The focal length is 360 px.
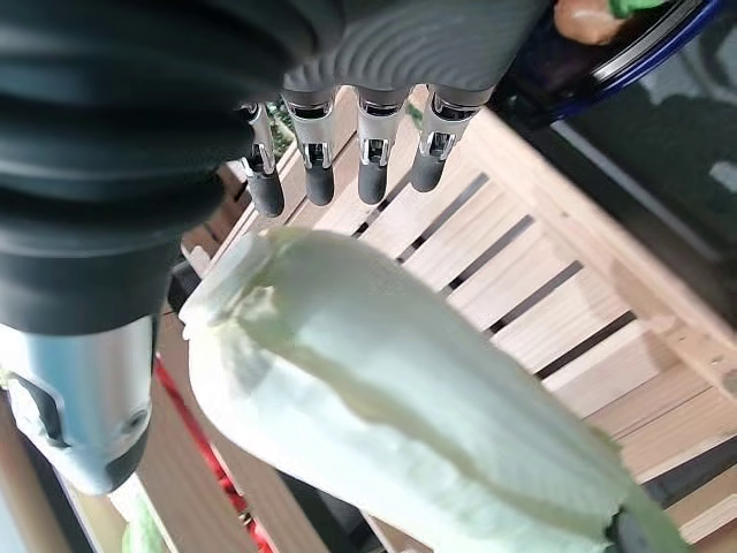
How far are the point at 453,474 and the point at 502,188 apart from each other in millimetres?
398

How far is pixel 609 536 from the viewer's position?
0.126 meters

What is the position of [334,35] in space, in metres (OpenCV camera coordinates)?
(-0.003, -0.046, 0.065)

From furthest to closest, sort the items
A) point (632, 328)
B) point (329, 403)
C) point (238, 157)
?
point (632, 328)
point (329, 403)
point (238, 157)

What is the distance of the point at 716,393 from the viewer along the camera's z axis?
12.98 inches

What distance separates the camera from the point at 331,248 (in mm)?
100

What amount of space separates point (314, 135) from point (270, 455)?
97mm

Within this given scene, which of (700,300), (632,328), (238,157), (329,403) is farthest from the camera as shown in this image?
(632,328)

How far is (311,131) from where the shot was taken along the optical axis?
11.7 cm

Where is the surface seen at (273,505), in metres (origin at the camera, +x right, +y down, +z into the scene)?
(-0.089, 0.246, 0.426)

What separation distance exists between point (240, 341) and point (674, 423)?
446mm

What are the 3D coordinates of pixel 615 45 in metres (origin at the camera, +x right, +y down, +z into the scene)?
(0.282, -0.264, 0.385)

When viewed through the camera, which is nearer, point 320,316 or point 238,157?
point 238,157

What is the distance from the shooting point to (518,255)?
430 mm

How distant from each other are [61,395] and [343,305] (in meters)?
0.058

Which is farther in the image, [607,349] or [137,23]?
[607,349]

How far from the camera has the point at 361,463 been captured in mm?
91

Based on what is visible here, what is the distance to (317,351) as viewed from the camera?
0.289ft

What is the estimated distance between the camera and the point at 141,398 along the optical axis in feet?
0.234

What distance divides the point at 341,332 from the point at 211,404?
38 mm

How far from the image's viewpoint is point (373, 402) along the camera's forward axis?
0.089 meters

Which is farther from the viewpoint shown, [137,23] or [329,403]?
[329,403]

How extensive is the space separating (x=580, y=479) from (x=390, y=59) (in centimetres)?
13.9
